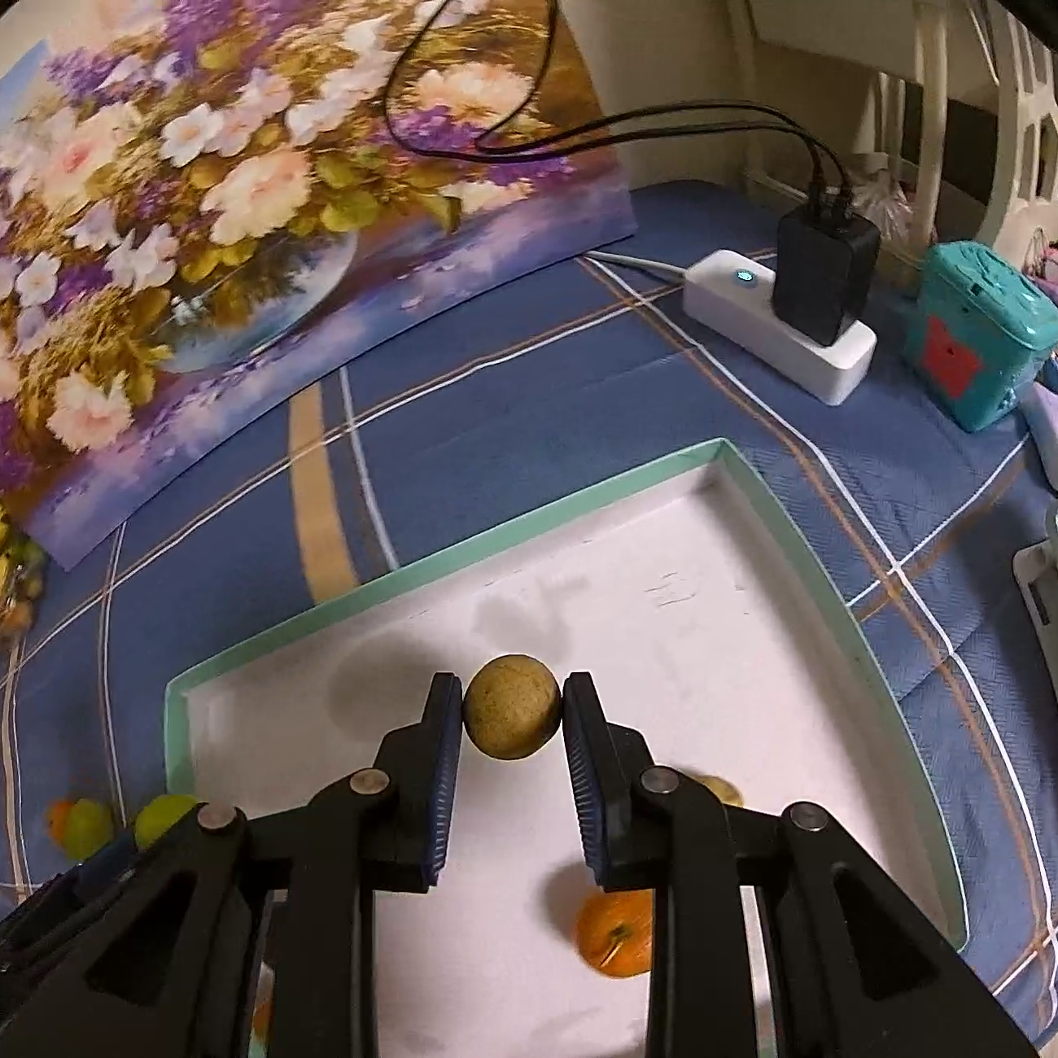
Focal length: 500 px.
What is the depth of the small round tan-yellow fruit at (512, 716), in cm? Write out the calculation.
Real size ≈ 2.5 cm
Edges: (512, 655), (512, 759)
Size in the image = 759 - 655 = 104 px
Depth = focal length × real size / size in the image = 500 × 2.5 / 104 = 12.0 cm
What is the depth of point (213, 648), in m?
0.238
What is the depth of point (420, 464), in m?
0.253
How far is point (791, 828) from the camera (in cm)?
6.0
